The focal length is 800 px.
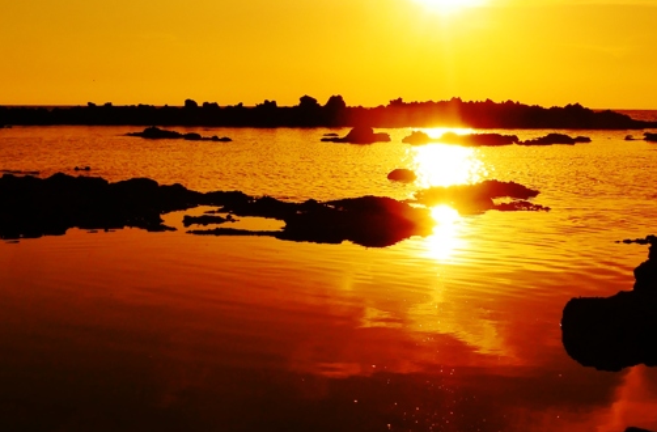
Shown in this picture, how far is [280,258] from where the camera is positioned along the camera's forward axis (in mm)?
24297

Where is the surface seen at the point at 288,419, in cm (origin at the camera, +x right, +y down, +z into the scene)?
(-57, 295, 1168)

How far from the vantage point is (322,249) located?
2609 cm

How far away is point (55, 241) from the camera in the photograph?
89.8 ft

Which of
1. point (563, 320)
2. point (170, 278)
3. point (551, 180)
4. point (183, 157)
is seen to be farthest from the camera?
point (183, 157)

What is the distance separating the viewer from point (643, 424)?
1138 centimetres

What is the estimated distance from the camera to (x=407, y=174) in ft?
173

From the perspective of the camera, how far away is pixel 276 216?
32992 mm

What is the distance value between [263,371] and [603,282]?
11.0 m

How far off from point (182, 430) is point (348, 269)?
11.8m

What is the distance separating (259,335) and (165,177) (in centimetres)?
3850

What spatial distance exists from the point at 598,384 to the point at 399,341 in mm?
3928

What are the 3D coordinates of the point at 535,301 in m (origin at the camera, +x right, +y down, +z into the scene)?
(4.85, 2.00, 18.59)

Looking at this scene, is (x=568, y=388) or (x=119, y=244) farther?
(x=119, y=244)

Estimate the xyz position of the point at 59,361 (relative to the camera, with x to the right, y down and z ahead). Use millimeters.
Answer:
(-4750, 2578, 14340)

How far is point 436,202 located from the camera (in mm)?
38831

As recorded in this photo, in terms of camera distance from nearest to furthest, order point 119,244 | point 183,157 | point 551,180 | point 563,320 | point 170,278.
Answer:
1. point 563,320
2. point 170,278
3. point 119,244
4. point 551,180
5. point 183,157

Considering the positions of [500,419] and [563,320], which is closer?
[500,419]

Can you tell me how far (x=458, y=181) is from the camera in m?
51.8

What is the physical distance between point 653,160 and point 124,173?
47.1 metres

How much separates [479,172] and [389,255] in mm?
38080

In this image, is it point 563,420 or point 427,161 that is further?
point 427,161

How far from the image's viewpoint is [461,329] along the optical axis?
53.4 ft
